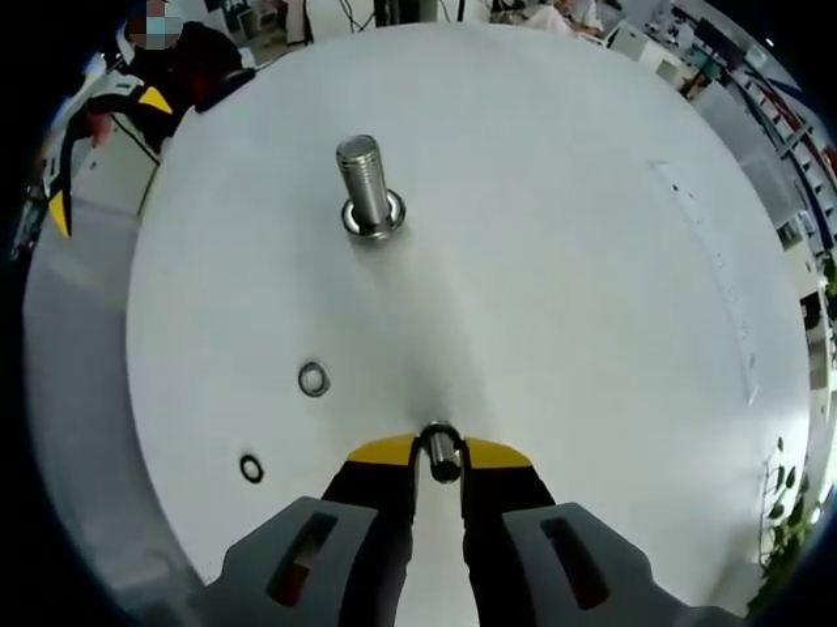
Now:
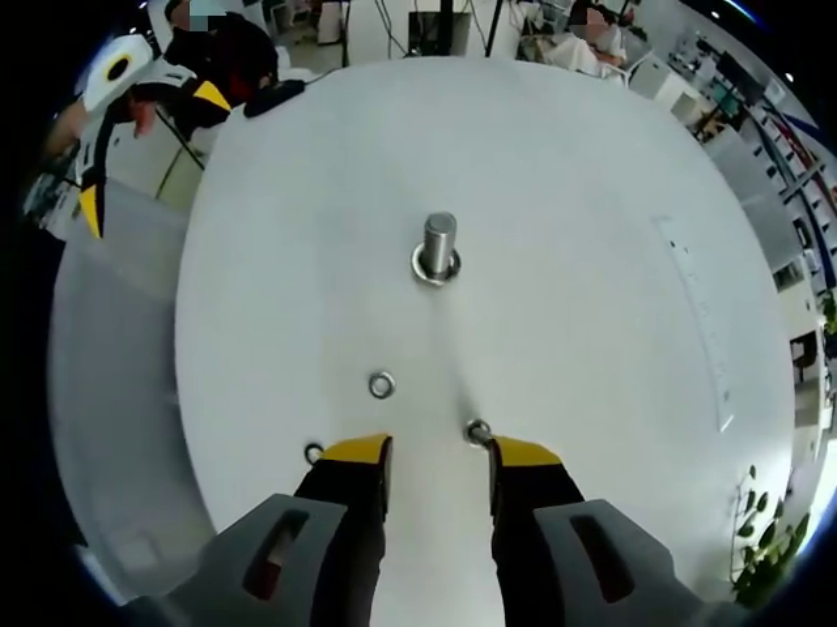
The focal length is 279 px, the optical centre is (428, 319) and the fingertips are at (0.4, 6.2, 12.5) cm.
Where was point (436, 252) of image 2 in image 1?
[363, 192]
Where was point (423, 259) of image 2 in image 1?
[355, 210]
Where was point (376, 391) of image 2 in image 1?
[307, 387]
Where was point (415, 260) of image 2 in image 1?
[348, 215]
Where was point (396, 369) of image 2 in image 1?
[331, 356]
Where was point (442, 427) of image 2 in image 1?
[396, 430]
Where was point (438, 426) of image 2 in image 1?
[391, 428]
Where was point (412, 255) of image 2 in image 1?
[345, 209]
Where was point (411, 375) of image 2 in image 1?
[349, 363]
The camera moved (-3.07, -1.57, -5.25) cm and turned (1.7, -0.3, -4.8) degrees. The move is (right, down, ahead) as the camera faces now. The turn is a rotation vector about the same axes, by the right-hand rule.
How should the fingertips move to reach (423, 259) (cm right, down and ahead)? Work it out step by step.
Match in image 1: (355, 210)
Lens distortion: small
Corrected for the turn = (355, 210) rotated by (-1.7, 0.3, 4.8) degrees = (366, 214)
Shift in x = 366 - 423 = -57 px
Pixels from centre = 366 - 428 = -62 px
Depth = (focal length * move right - pixels from centre * move ahead) / shift = (279 * (-3.07) - (-62) * (-5.25)) / (-57) = (-856.53 - 325.5) / (-57) = -1182.03 / (-57) = 20.7 cm
Right of the camera ≈ -0.4 cm
Down from the camera ≈ -4.6 cm
From the fingertips = (right, down, depth) - fingertips = (-0.4, -4.6, 20.7) - (0.4, 6.2, 12.5) = (-0.8, -10.8, 8.2) cm
Between the fingers? no
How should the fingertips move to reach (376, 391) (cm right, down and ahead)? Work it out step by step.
Match in image 1: (307, 387)
Lens distortion: too large to triangulate
Estimated depth ≈ 19.0 cm
Right of the camera ≈ -3.7 cm
Down from the camera ≈ 5.1 cm
From the fingertips = (right, down, depth) - fingertips = (-3.7, 5.1, 19.0) - (0.4, 6.2, 12.5) = (-4.1, -1.1, 6.5) cm
Between the fingers? no
